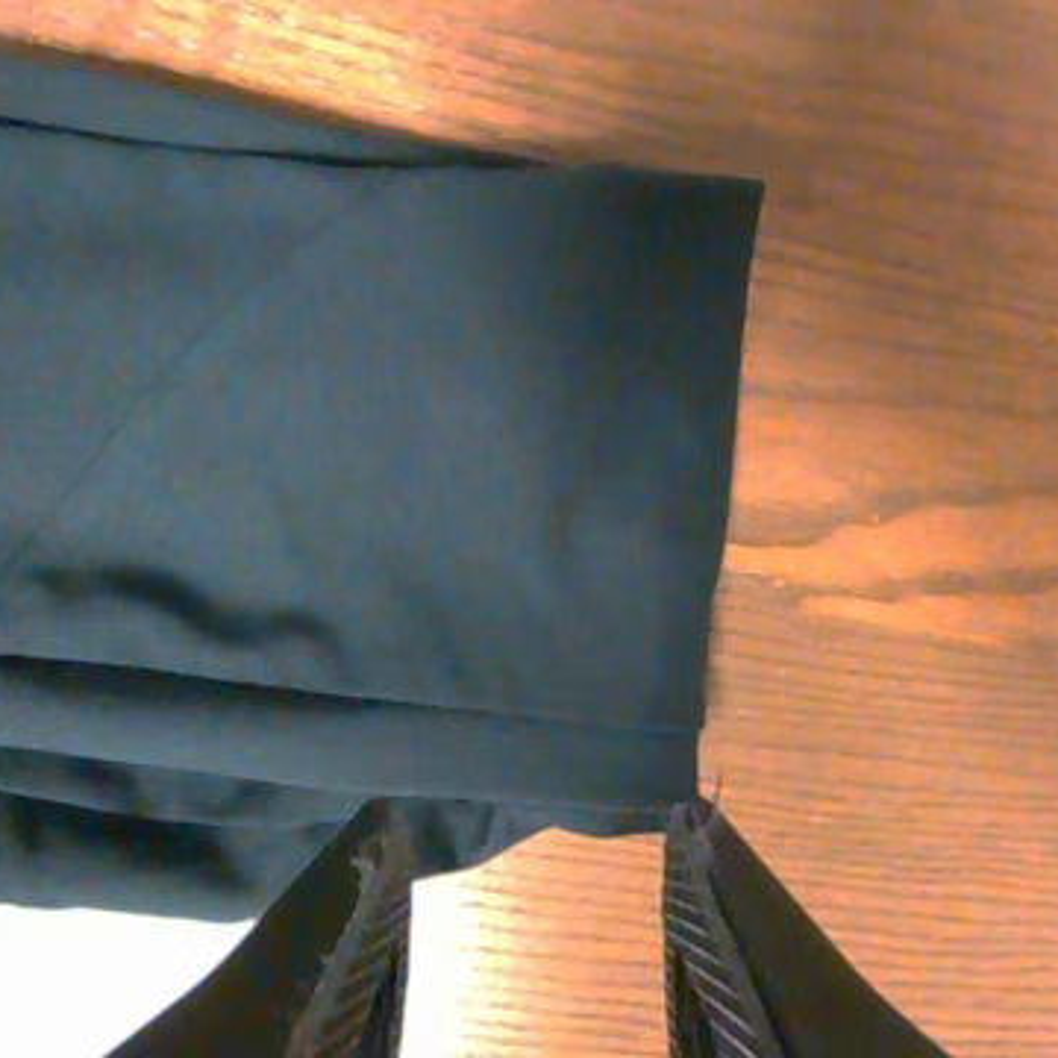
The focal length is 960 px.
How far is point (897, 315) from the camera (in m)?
0.240
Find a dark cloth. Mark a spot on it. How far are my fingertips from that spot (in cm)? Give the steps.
Where the fingertips would meet: pixel (538, 874), depth ≈ 9.5 cm
Dark cloth: pixel (174, 407), depth ≈ 21.7 cm
Ahead = object depth - fingertip depth = 21.7 - 9.5 = 12.2 cm
Right of the fingertips ≈ -8.3 cm
Down from the fingertips ≈ -6.1 cm
Distance = √(ahead² + right² + down²) = √(12.2² + (-8.3)² + (-6.1)²) = 16.0 cm
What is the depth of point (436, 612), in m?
0.229
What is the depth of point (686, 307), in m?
0.229
